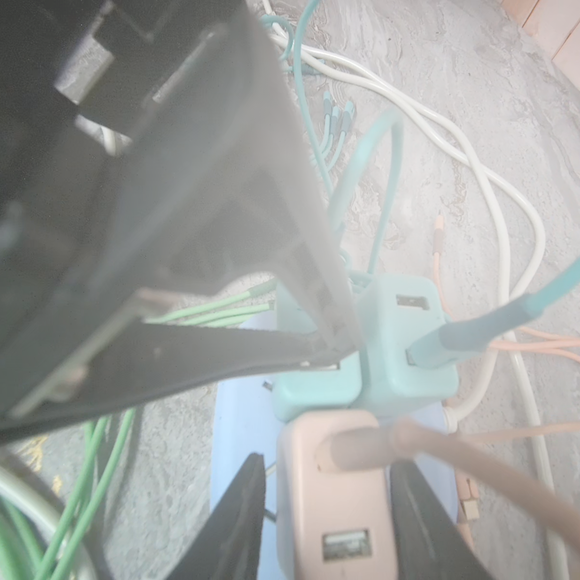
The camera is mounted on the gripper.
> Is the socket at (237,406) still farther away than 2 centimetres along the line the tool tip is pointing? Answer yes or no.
yes
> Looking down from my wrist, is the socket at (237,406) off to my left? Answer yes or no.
yes
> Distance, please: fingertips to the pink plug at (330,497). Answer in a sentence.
The pink plug at (330,497) sits 1.4 centimetres from the gripper's fingertips.
